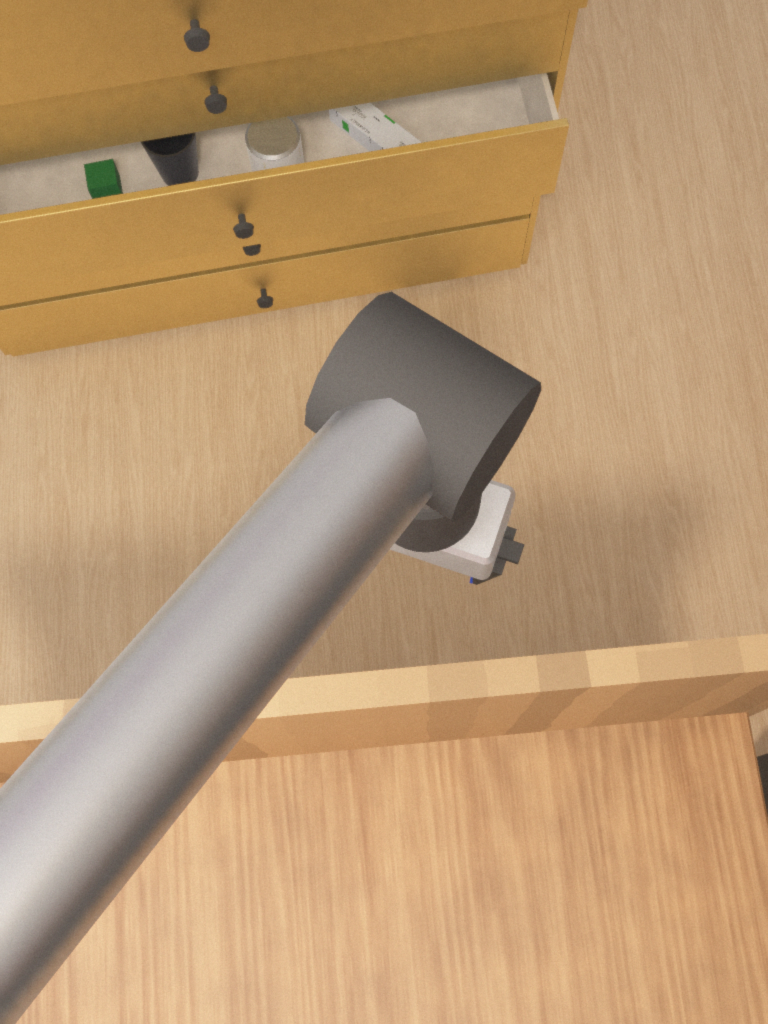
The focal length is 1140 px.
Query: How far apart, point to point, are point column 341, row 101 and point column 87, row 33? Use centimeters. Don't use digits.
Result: thirty-six centimetres
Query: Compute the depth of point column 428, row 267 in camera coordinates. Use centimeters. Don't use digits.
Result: one hundred ninety centimetres
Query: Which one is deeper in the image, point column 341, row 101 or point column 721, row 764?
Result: point column 341, row 101
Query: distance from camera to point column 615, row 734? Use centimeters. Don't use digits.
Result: eighty-two centimetres
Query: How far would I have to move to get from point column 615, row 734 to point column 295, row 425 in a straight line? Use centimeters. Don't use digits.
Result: one hundred sixteen centimetres
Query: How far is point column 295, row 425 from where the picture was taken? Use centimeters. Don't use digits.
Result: one hundred ninety centimetres
